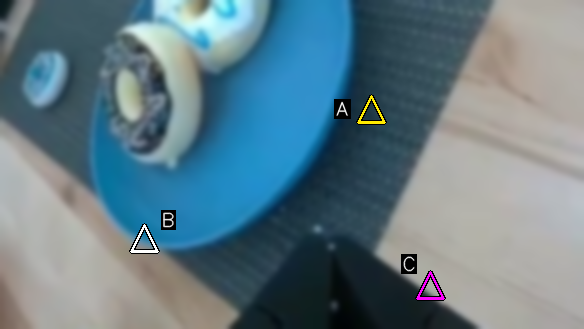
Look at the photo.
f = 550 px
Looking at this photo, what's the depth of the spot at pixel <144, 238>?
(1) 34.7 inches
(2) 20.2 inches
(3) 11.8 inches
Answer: (3)
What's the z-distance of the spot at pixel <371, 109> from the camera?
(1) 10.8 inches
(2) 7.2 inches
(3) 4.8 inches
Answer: (1)
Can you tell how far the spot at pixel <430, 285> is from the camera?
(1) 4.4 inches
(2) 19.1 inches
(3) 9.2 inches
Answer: (3)
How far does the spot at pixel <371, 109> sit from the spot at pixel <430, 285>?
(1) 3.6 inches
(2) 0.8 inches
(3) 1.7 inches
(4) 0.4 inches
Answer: (1)
